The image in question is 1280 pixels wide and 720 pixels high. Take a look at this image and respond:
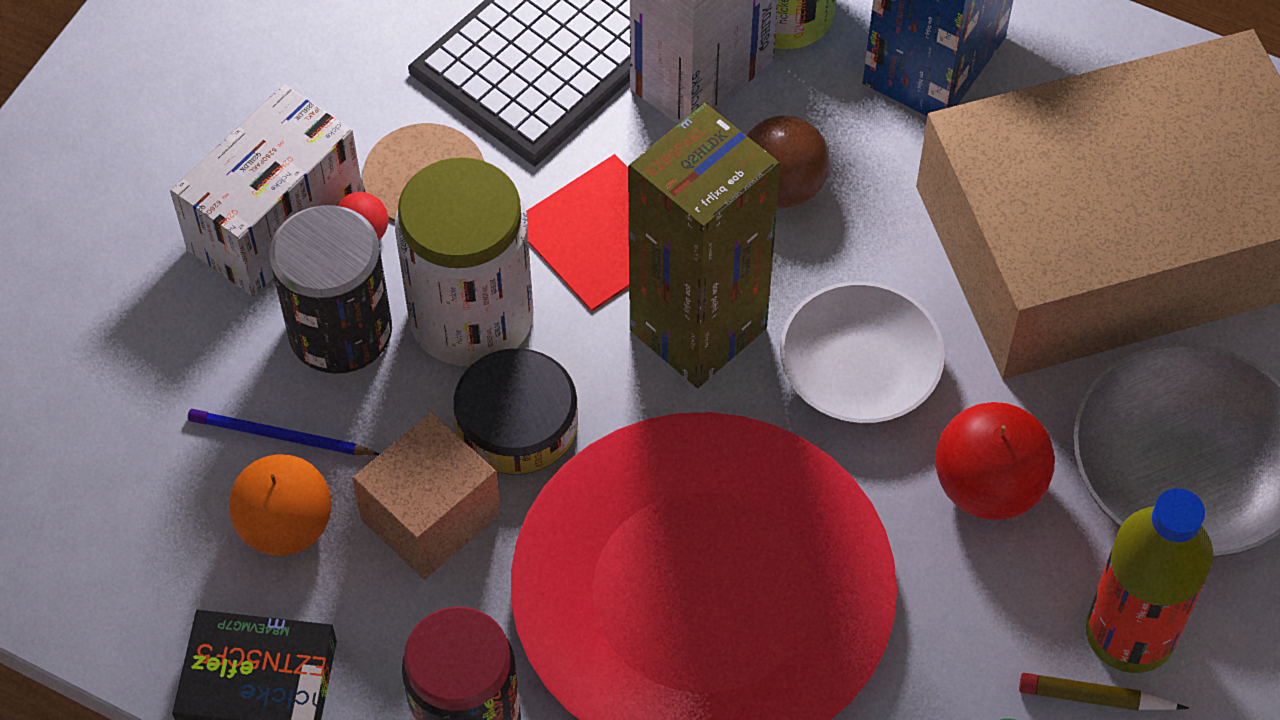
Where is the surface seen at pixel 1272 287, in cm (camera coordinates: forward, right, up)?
(176.7, 44.6, 5.1)

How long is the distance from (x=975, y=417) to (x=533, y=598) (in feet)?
1.041

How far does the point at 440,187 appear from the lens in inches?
65.87

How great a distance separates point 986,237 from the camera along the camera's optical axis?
5.611ft

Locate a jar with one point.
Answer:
(464, 260)

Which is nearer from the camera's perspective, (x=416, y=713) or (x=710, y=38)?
(x=416, y=713)

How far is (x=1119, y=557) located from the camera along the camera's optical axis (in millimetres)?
1552

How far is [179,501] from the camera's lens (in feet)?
5.617

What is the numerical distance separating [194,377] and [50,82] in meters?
0.290

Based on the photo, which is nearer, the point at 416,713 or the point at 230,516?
the point at 416,713

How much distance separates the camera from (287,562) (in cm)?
168.8

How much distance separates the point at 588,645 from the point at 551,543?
0.251 feet

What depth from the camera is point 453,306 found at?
1691mm

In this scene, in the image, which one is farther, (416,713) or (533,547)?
(533,547)

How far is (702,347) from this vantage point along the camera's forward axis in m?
1.711

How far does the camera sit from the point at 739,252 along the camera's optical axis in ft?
5.416

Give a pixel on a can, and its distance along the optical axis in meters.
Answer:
(331,288), 1.670 meters

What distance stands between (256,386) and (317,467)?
0.080 metres

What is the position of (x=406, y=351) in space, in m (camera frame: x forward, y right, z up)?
(1.773, -0.165, 0.006)
